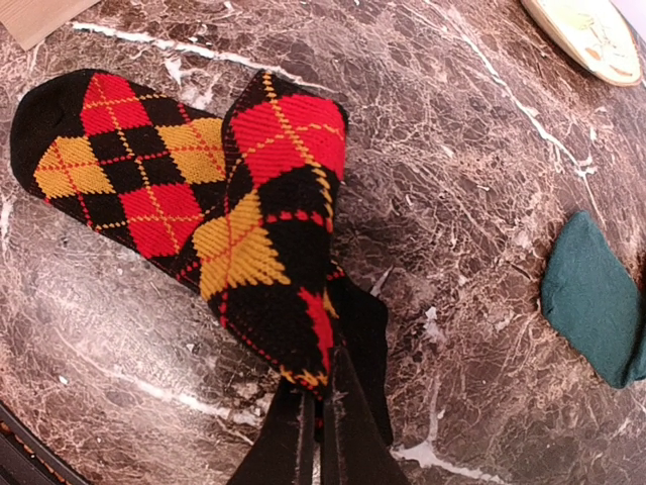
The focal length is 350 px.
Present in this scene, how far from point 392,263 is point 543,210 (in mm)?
114

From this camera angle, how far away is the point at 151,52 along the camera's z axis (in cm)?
15.9

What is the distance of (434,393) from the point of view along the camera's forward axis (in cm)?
15.7

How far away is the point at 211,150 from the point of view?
0.490 ft

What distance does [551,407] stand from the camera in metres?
0.17

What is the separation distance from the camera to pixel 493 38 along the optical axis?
20.2 cm

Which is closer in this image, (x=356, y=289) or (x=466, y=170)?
(x=356, y=289)

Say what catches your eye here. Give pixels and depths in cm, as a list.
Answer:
- black argyle socks (141, 162): 14.4 cm

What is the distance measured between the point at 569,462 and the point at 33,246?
0.36 meters

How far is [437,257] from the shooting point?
0.17m

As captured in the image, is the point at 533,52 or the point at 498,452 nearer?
the point at 498,452

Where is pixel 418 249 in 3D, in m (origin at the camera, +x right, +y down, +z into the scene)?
(0.052, 0.003, 0.166)

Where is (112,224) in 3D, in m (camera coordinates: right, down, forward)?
(-0.092, -0.008, 0.141)

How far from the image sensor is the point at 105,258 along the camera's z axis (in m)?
0.14

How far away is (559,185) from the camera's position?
0.19 m

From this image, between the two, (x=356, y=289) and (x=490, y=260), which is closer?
(x=356, y=289)

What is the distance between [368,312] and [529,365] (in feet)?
0.37

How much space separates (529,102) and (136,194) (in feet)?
0.82
